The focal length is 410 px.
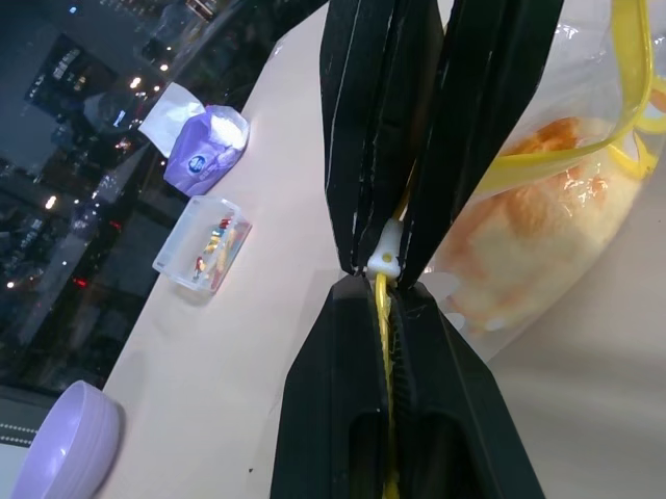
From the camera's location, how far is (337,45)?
0.068 meters

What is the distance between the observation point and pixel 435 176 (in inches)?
2.76

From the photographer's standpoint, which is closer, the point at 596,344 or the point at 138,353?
the point at 596,344

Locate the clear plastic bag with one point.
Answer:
(540, 186)

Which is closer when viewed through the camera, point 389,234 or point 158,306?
point 389,234

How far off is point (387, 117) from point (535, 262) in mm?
111

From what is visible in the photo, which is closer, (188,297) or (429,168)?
(429,168)

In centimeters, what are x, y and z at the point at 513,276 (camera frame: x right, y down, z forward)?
(6.9, 0.9, 15.6)

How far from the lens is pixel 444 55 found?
0.211ft

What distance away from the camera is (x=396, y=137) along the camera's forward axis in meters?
0.069

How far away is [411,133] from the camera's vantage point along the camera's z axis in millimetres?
69

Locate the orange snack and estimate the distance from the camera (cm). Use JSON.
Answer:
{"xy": [531, 224], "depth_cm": 14.4}

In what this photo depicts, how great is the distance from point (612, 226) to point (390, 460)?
0.135 meters

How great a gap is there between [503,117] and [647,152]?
116 mm

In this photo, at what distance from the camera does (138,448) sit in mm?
363

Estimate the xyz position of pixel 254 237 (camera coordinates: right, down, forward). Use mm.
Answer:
(-80, -14, 409)

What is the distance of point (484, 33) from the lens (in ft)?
0.203

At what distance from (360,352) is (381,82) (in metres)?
0.044

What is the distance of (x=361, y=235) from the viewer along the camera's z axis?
80 mm
